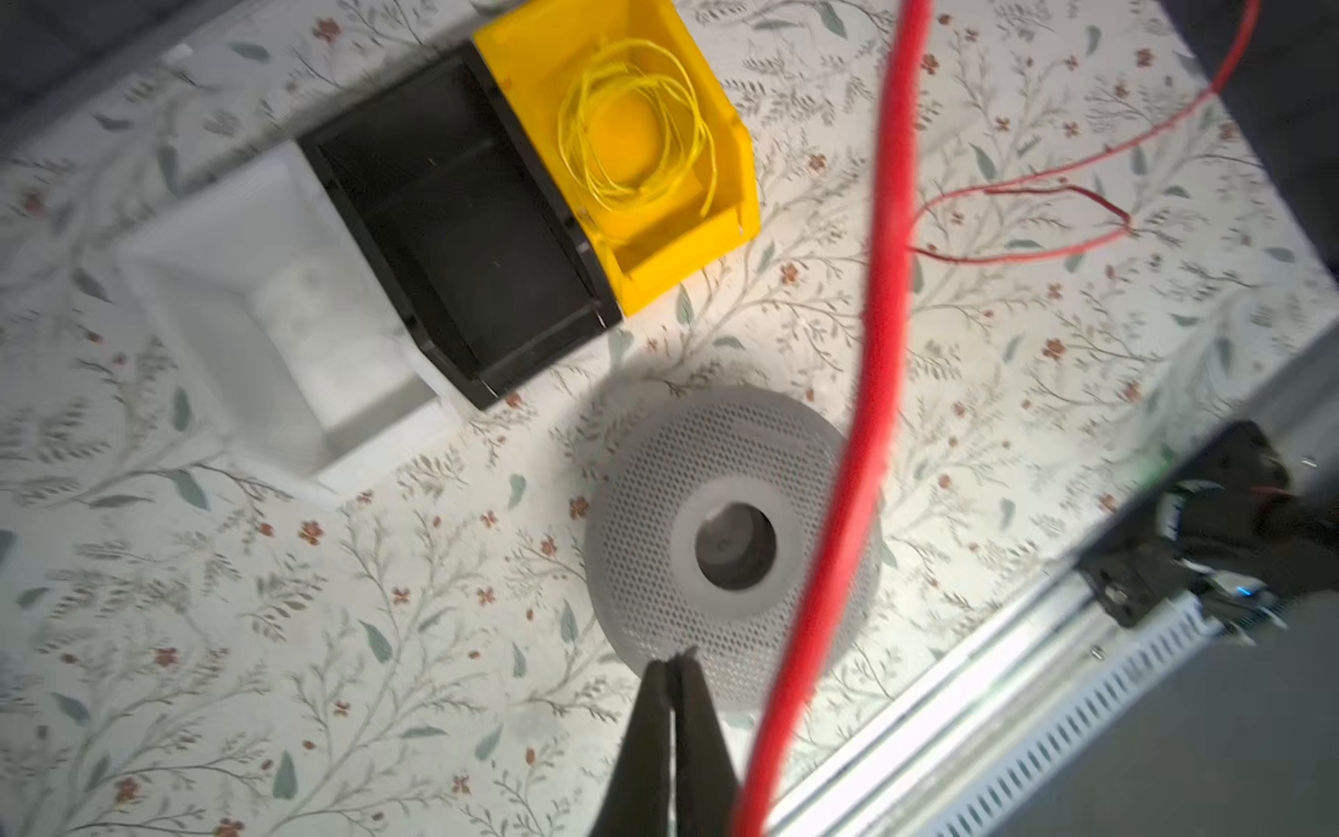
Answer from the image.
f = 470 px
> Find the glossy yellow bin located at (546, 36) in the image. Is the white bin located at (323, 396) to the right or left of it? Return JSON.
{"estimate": "left"}
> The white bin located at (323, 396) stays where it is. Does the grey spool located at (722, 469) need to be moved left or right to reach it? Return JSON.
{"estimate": "left"}
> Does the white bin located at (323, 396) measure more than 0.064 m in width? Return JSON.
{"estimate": true}
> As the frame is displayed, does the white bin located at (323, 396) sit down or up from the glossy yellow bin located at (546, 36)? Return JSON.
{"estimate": "down"}
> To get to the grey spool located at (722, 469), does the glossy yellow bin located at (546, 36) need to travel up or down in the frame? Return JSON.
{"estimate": "down"}
